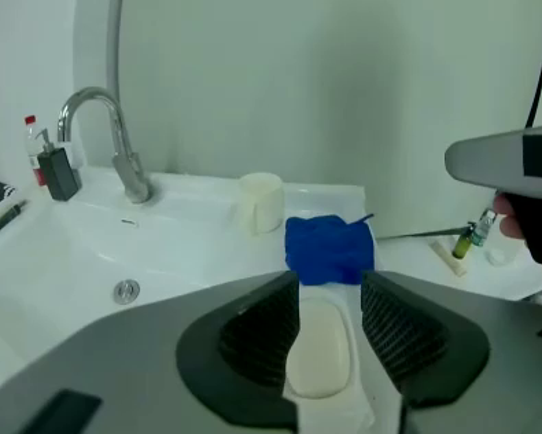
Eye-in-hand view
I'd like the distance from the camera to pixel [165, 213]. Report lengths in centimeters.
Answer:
50.5
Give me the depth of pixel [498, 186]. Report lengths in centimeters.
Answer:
5.9
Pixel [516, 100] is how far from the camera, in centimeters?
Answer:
34.7
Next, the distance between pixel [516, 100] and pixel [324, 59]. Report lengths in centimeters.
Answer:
80.6
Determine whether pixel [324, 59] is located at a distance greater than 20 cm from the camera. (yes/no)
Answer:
Yes.
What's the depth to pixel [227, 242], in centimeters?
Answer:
45.0
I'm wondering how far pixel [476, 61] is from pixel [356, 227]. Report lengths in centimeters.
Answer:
71.6
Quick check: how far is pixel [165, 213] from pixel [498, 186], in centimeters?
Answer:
57.2
